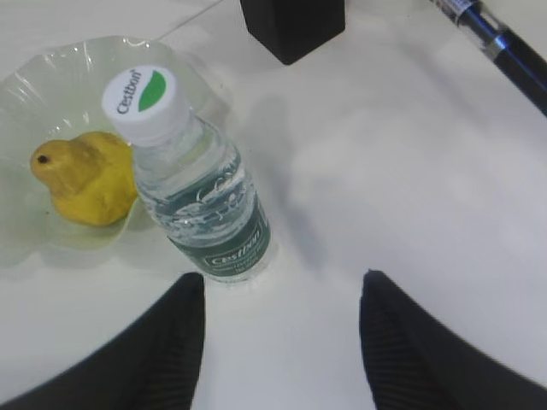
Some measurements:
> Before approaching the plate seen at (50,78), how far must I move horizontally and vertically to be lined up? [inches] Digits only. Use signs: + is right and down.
[-8.3, -1.2]
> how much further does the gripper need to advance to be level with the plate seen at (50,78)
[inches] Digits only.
11.9
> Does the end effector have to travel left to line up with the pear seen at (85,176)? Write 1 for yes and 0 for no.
1
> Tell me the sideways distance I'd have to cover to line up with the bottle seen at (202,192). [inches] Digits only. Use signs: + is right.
-1.5
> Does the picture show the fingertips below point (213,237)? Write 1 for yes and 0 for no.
1
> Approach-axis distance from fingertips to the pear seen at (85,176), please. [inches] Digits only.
7.2
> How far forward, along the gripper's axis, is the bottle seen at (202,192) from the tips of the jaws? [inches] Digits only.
3.6
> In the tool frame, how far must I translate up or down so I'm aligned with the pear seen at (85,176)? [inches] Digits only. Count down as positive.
1.0
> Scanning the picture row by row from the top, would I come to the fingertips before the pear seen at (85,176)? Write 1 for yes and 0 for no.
0
